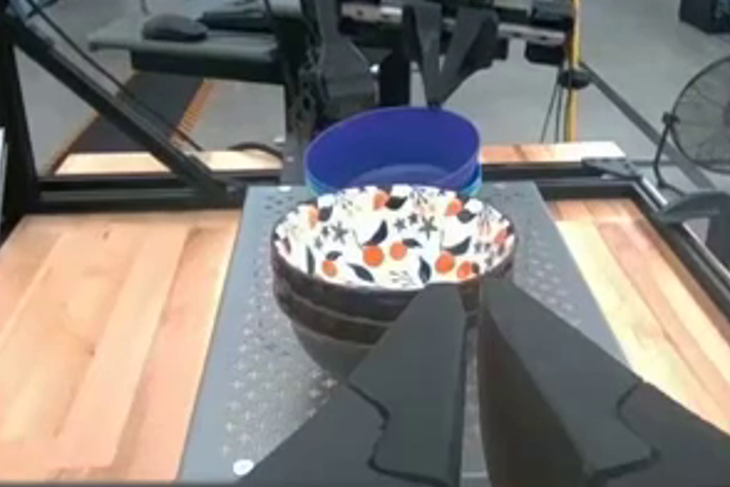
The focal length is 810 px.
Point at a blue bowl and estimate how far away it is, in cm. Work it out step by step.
Position in the image: (410, 145)
Opposite edges: (308, 151), (477, 148)
Size in the image = √((477 − 308)² + (151 − 148)²) = 169 px
Actual size ≈ 12.0 cm
Distance = focal length × actual size / size in the image = 810 × 12.0 / 169 = 57.5 cm
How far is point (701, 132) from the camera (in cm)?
291.7
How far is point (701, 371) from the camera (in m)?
0.679
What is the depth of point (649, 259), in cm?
85.0
